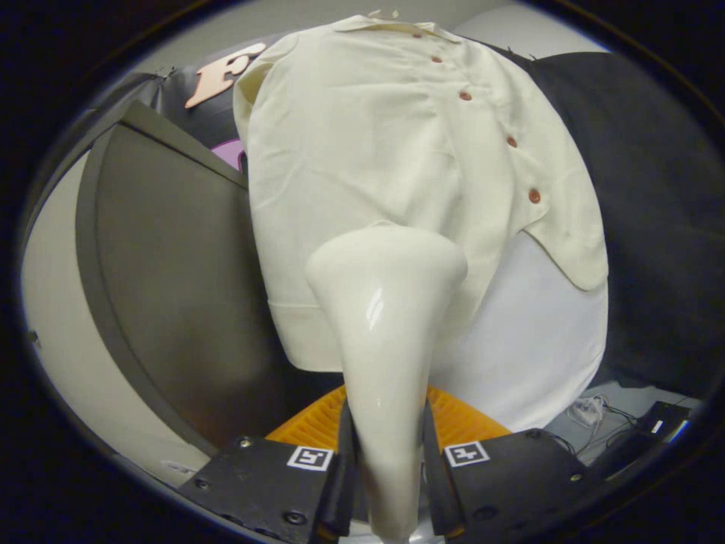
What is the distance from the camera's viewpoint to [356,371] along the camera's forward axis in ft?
0.35

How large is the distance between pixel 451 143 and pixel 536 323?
0.741ft

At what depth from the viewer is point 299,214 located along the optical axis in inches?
7.16

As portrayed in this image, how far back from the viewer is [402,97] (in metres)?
0.19

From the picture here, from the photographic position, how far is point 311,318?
18.1 centimetres

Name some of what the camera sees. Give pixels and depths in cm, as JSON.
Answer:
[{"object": "cream shirt", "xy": [368, 150], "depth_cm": 18.8}, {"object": "white padded form", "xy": [542, 332], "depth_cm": 20.4}, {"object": "garment steamer", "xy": [384, 317], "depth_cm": 11.0}]

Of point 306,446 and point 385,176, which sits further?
point 385,176

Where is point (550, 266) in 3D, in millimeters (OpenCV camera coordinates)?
(201, -10, 212)

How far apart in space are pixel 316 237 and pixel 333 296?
0.07 metres

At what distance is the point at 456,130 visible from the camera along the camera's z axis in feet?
0.65

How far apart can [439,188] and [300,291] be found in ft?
0.49

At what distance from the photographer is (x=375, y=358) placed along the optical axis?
10.5 cm

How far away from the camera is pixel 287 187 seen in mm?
180

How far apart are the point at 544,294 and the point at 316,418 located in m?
0.24

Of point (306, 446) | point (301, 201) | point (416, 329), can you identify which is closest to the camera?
point (306, 446)

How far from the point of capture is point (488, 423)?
7.9 centimetres

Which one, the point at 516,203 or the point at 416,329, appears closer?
the point at 416,329

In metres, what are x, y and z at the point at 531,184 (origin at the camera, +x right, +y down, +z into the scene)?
(0.174, -0.109, 0.201)
